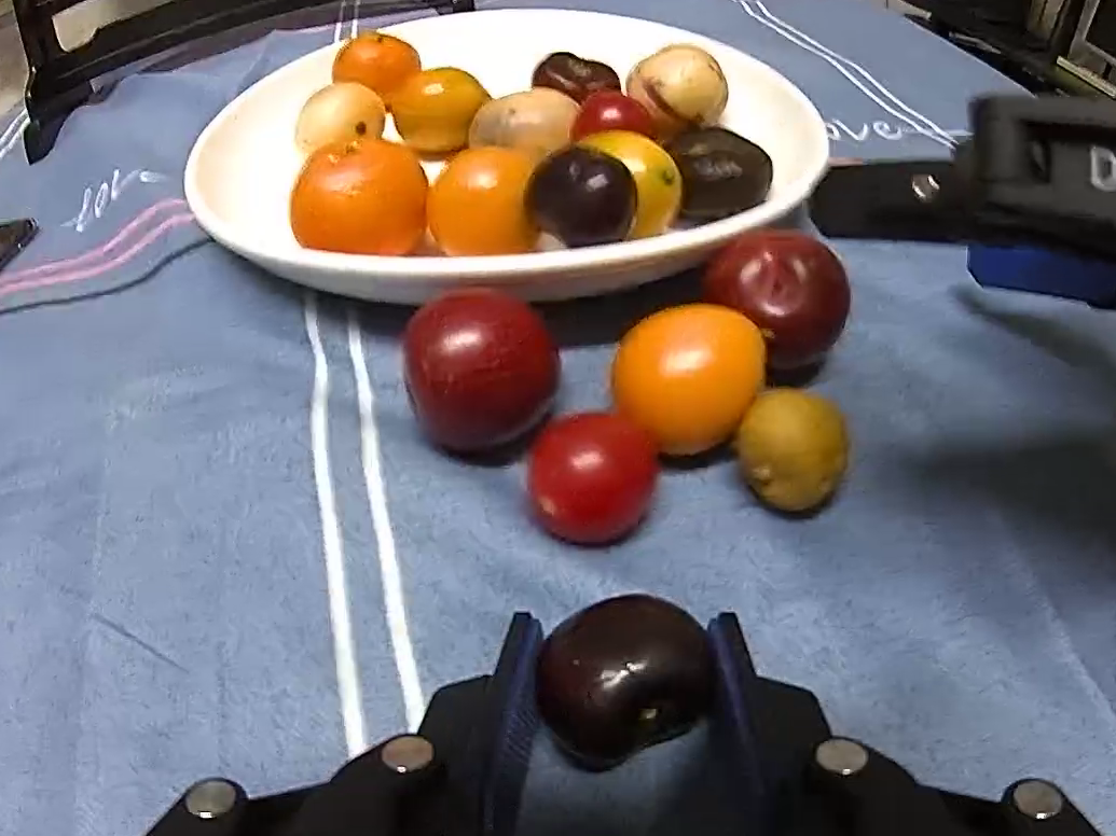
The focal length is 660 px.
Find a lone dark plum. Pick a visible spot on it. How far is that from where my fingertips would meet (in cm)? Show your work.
Where the fingertips would meet: at (619, 633), depth ≈ 13.1 cm
Lone dark plum: at (622, 673), depth ≈ 10.2 cm
Forward = object depth − fingertip depth = 10.2 − 13.1 = -2.9 cm
Right of the fingertips ≈ 0.1 cm
Down from the fingertips ≈ -0.1 cm
Distance = √(forward² + right² + down²) = √((-2.9)² + 0.1² + (-0.1)²) = 2.9 cm
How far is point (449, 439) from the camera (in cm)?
14.8
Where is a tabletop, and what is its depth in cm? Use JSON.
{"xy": [83, 533], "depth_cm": 13.2}
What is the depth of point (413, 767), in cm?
7.4
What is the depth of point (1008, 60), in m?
0.88
